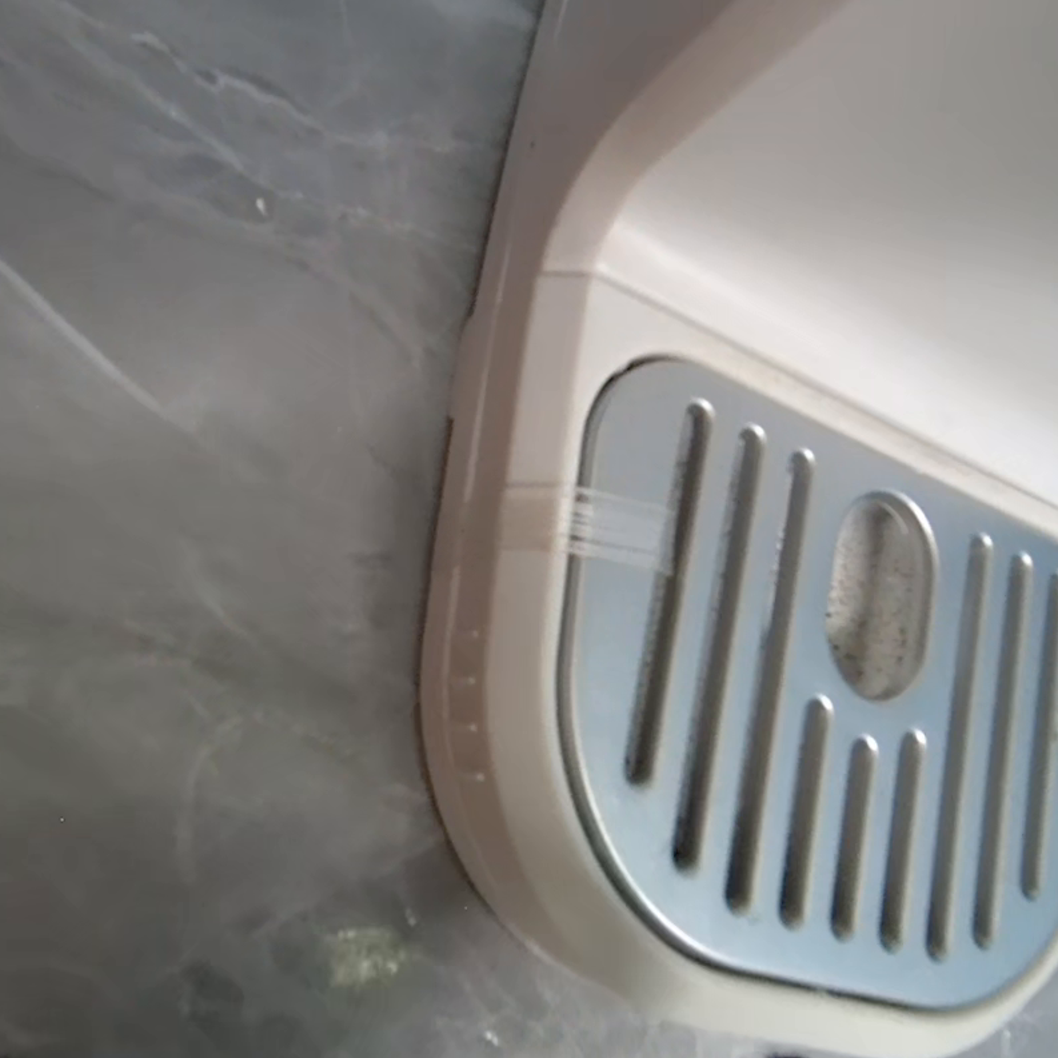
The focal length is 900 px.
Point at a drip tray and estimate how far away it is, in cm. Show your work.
Pixel: (838, 677)
Edges: (777, 980), (878, 452)
Size in pixels = √((878 − 777)² + (980 − 452)²) = 538 px
Physical size ≈ 7.1 cm
Distance = focal length × physical size / size in pixels = 900 × 7.1 / 538 = 11.9 cm
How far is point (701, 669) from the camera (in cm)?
11.6
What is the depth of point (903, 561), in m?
0.134
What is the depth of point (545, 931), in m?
0.118
